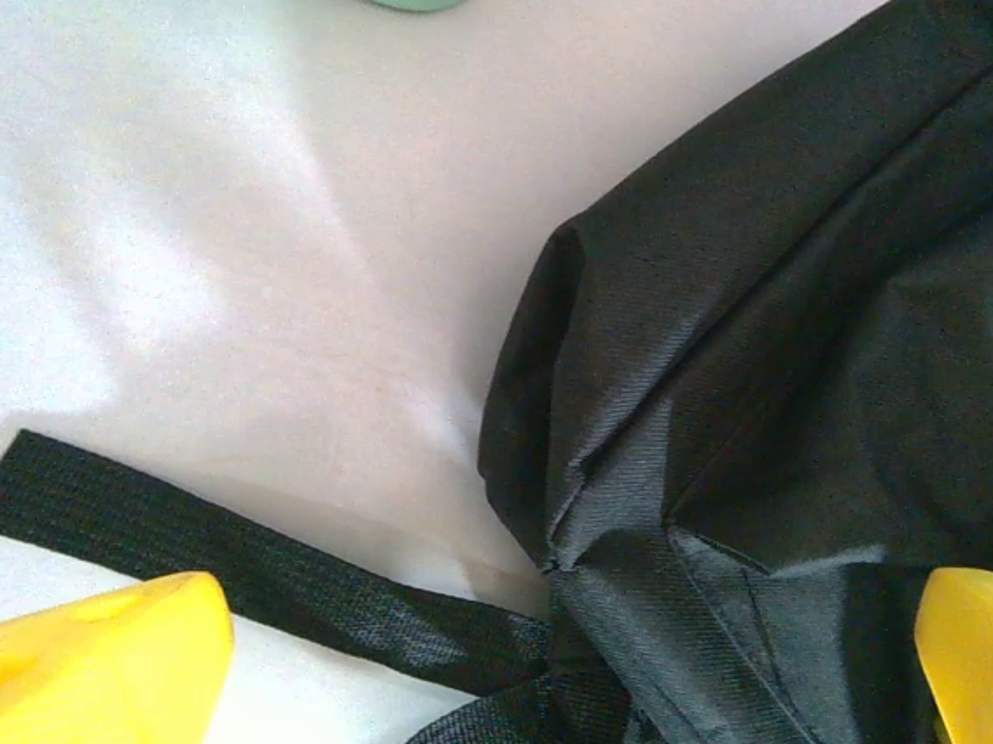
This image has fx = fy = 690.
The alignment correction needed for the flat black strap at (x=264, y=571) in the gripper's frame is 8.4 centimetres to the left and 6.7 centimetres down.
